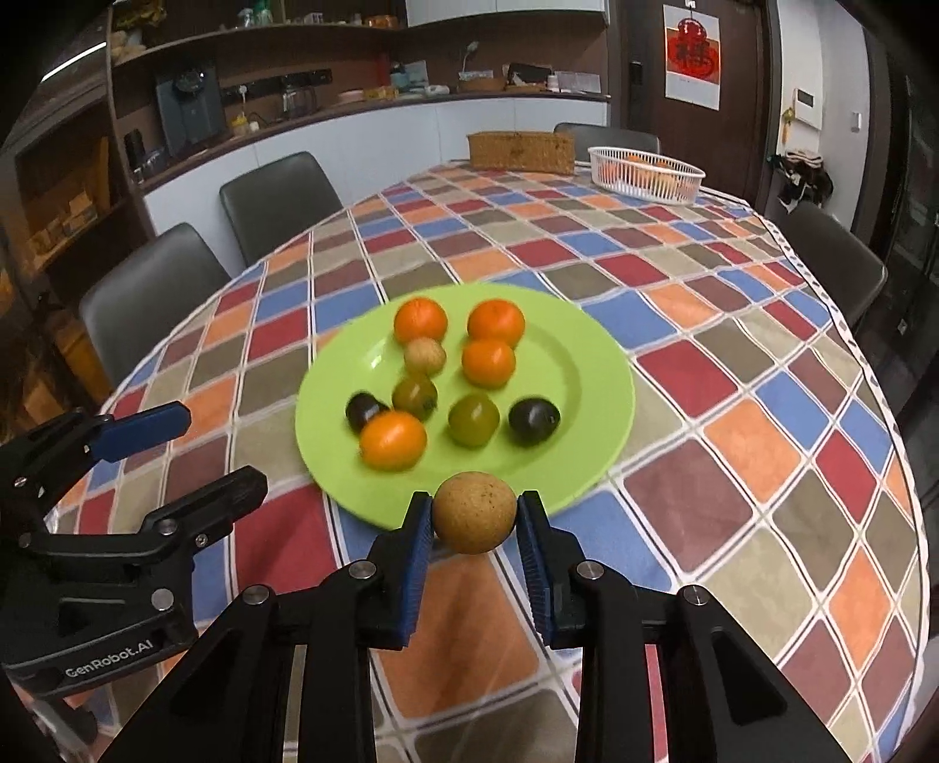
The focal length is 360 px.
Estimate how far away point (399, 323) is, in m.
0.25
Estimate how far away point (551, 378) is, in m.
0.23
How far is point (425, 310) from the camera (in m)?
0.24
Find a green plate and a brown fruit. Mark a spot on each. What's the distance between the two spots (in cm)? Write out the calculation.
Green plate: pixel (587, 364), depth ≈ 22.6 cm
Brown fruit: pixel (474, 512), depth ≈ 11.3 cm
Offset in the image plane ≈ 9.5 cm
Depth offset = 22.6 - 11.3 = 11.3 cm
Distance = √(offset in the image plane² + depth offset²) = √(9.5² + 11.3²) = 14.8 cm
